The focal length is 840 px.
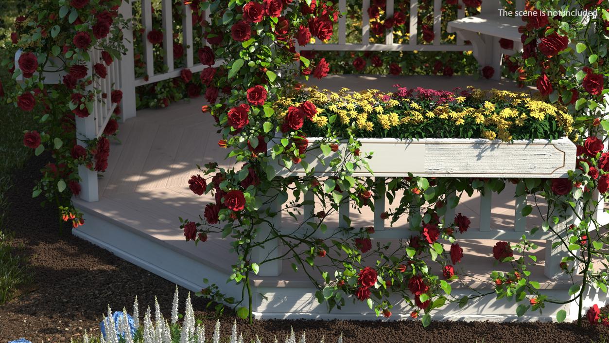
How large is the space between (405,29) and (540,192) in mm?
4107

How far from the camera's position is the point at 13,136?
611 cm

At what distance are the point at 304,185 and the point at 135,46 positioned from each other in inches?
112

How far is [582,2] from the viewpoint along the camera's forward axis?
333 cm

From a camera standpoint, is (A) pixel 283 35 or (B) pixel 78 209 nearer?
(A) pixel 283 35

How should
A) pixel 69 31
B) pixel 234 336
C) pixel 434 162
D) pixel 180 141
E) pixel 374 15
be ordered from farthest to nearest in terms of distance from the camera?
pixel 374 15 > pixel 180 141 > pixel 69 31 > pixel 434 162 > pixel 234 336

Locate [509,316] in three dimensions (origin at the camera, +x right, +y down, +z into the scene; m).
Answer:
(0.92, 0.65, 3.77)

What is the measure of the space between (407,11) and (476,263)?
3346 millimetres

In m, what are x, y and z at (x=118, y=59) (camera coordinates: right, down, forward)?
(-1.01, -0.61, 4.54)

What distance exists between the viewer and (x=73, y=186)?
4465 mm

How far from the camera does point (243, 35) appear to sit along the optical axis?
328cm

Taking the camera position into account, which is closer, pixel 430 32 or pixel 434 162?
pixel 434 162

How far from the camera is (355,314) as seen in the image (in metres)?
3.77

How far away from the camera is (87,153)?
4.41 metres

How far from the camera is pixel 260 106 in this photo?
134 inches

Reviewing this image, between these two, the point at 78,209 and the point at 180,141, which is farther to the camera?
the point at 180,141

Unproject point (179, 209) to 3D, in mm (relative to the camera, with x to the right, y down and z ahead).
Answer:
(-670, 203, 4492)

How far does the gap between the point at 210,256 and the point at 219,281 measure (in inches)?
5.1

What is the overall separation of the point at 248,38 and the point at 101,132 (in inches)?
64.1

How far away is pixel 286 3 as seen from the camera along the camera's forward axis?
3.29 m

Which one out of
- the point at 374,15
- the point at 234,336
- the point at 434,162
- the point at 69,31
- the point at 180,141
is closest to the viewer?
the point at 234,336

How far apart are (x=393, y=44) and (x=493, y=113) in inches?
125

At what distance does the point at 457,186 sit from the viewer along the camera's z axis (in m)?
3.51
